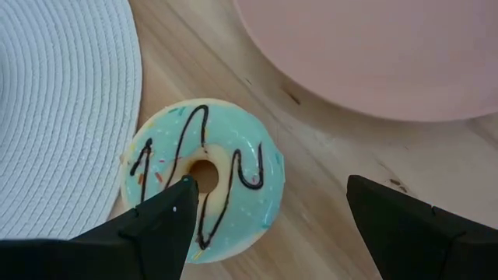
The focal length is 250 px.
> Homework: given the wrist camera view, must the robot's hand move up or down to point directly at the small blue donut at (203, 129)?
up
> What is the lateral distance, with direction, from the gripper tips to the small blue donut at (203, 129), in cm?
3.2 centimeters to the left
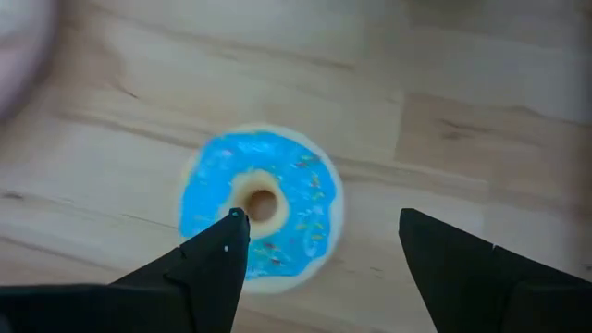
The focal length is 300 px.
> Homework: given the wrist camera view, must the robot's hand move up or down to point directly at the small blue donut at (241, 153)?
up
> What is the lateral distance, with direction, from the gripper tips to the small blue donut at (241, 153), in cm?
3.6 centimeters to the left
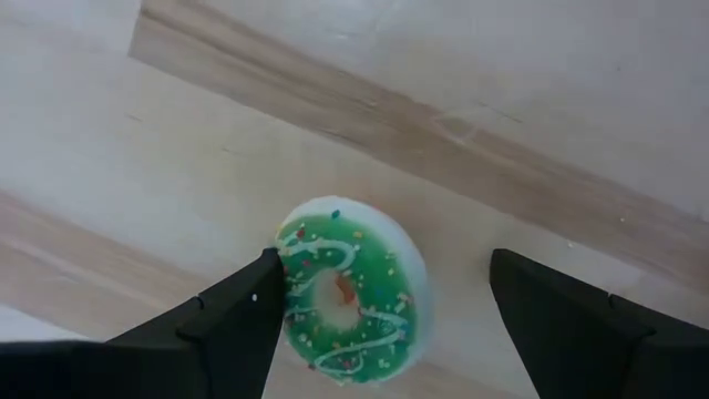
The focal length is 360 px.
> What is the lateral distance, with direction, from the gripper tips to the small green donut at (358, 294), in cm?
1.0 centimeters to the left
